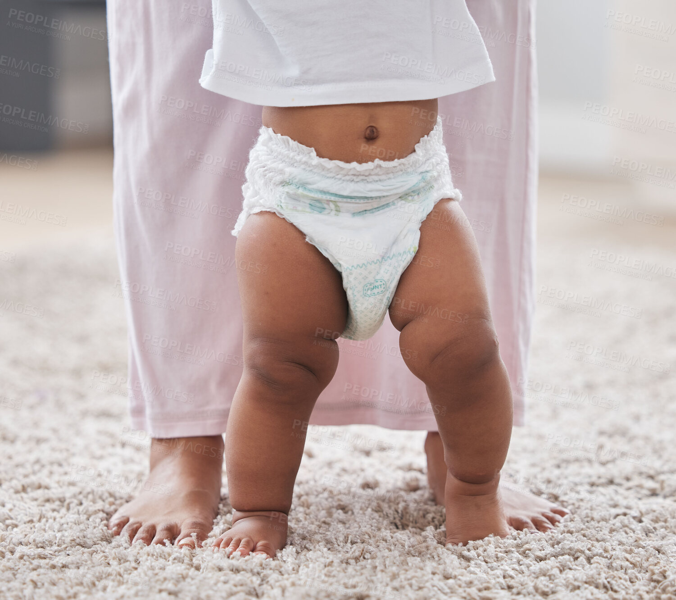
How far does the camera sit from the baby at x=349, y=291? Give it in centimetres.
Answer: about 110.4cm
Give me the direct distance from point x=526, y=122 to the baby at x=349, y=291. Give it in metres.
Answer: about 0.342m
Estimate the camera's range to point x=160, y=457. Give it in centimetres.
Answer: about 131.8cm
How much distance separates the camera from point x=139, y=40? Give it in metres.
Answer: about 1.264m
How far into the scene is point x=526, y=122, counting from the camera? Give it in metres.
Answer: about 1.307m
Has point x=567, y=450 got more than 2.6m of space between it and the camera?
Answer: no
